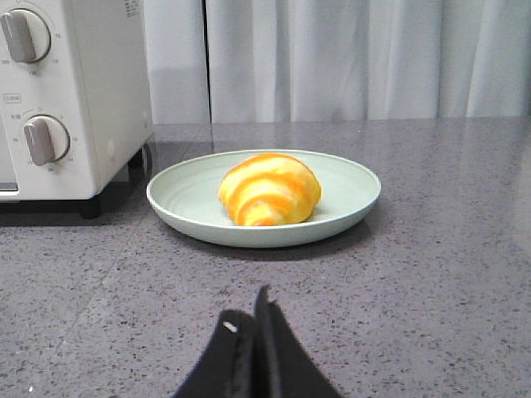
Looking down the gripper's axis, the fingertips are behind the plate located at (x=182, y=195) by 13.0 inches.
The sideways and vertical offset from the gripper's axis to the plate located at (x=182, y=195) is 2.4 inches left and 2.9 inches down.
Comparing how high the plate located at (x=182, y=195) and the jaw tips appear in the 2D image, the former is higher.
